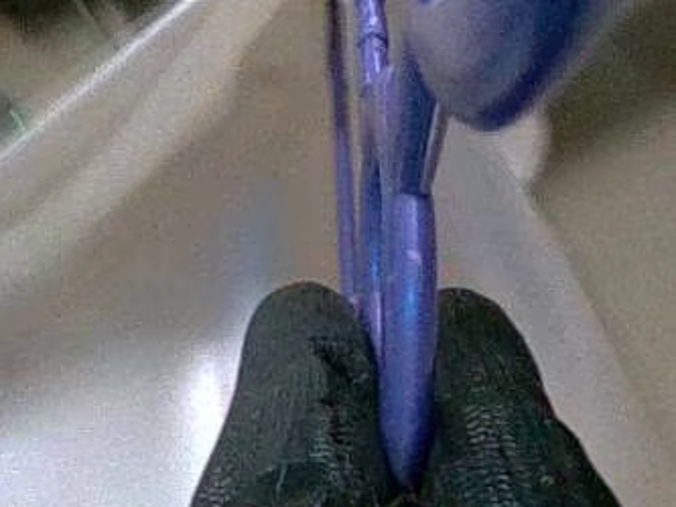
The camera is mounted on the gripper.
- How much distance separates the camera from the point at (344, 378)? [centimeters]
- around 7.1 cm
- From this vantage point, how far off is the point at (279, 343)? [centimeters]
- around 7.5 cm
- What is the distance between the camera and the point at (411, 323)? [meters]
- around 0.070 m
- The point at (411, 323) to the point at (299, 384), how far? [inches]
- around 0.4 in
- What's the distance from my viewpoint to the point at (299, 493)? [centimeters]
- around 6.1 cm
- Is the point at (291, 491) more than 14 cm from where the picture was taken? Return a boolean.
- false
